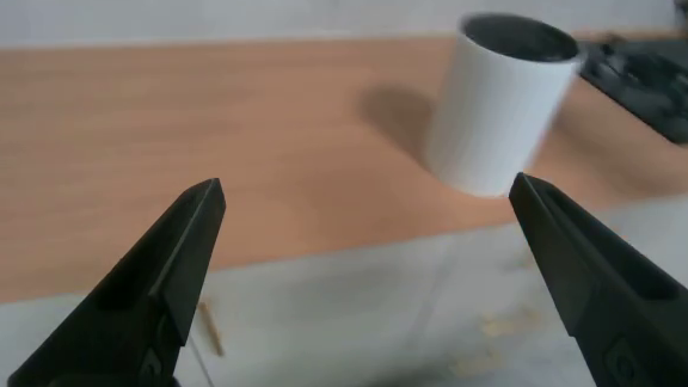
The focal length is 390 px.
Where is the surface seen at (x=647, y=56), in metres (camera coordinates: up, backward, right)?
(0.316, -0.895, 0.701)

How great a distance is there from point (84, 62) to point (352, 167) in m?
0.534

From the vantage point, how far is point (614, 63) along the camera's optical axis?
2.781 feet

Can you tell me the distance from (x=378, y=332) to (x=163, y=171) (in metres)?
0.449

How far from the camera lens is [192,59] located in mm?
719

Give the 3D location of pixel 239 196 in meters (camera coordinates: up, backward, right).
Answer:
(-0.004, -0.470, -0.128)

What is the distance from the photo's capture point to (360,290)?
0.536 m

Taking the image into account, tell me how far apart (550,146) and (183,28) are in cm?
70.4

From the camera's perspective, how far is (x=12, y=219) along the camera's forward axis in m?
0.416

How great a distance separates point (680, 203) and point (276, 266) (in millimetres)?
618

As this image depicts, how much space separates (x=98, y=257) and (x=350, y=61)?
564mm

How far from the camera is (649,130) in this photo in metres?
0.683

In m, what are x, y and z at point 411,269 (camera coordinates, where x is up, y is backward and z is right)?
(-0.103, -0.523, 0.091)

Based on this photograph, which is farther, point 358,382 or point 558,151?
point 358,382

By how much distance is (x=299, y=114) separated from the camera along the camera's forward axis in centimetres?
61.3

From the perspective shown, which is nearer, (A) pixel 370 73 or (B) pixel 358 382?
(A) pixel 370 73

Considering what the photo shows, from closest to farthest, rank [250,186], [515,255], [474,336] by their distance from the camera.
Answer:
1. [250,186]
2. [515,255]
3. [474,336]

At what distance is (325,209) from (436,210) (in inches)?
5.49

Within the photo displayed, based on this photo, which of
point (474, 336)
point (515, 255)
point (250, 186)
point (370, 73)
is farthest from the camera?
point (474, 336)

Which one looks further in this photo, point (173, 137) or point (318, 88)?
point (318, 88)

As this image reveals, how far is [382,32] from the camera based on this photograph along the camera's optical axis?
2.888 ft

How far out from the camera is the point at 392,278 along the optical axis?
53.0 cm

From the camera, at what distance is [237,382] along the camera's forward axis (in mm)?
714
